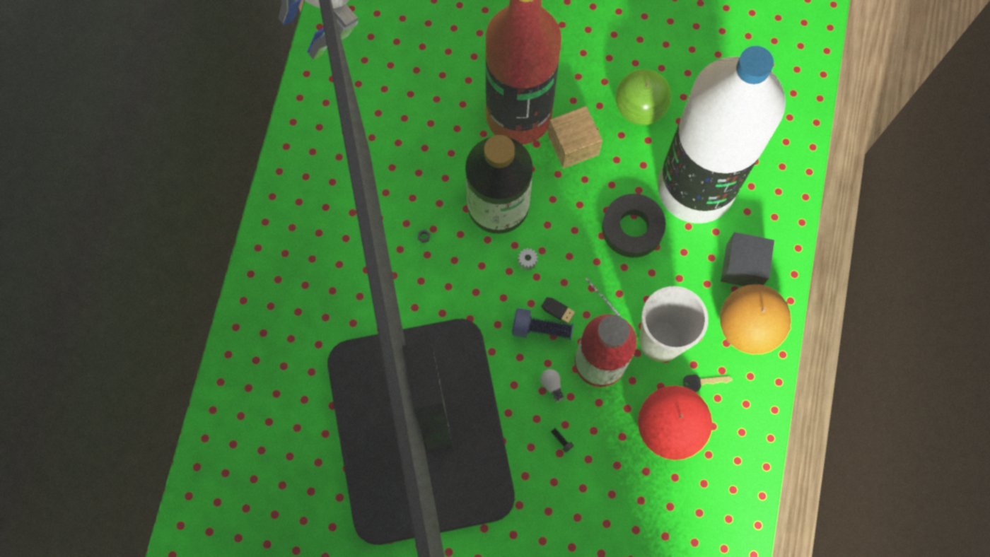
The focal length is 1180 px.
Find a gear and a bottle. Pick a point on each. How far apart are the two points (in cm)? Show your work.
Gear: pixel (529, 256), depth ≈ 129.4 cm
Bottle: pixel (498, 184), depth ≈ 119.1 cm
Difference across the image ≈ 7.9 cm
Depth difference = 129.4 − 119.1 = 10.3 cm
Straight-line distance = √(difference across the image² + depth difference²) = √(7.9² + 10.3²) = 13.0 cm
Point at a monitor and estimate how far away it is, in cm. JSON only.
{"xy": [364, 398], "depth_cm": 125.0}
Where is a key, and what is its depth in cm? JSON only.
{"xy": [698, 382], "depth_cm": 126.4}
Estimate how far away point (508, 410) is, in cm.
125.8
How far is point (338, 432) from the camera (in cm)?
124.2
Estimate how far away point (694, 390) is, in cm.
126.1
